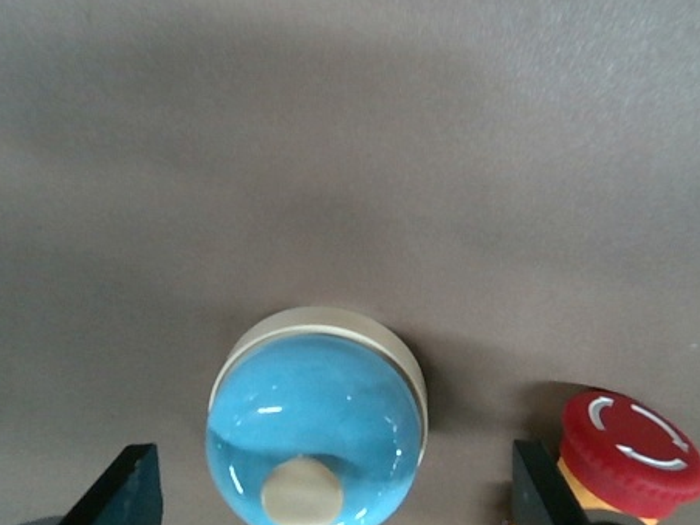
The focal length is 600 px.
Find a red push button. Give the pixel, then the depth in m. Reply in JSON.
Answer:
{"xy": [634, 448], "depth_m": 0.154}

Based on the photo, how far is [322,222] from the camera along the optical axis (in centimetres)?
16.8

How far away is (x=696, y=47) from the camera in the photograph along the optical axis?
0.480ft

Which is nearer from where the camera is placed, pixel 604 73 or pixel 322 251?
pixel 604 73

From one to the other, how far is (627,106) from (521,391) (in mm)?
87

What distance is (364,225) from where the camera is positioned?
0.168m

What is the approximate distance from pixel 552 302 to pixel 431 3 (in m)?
0.089

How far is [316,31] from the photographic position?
152mm

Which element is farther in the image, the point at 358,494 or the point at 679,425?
the point at 679,425

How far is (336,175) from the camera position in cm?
16.4

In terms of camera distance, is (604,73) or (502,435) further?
(502,435)

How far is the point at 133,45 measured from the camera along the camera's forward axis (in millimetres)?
157

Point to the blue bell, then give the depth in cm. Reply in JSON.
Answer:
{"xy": [318, 428], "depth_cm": 15.1}

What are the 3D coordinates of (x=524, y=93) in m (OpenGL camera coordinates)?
(0.046, 0.044, -0.153)

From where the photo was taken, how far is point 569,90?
0.152m

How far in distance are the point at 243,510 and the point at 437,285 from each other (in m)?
0.079

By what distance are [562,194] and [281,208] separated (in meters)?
0.078

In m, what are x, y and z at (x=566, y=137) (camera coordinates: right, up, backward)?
(0.058, 0.033, -0.156)

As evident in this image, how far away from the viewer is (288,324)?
17.2 cm
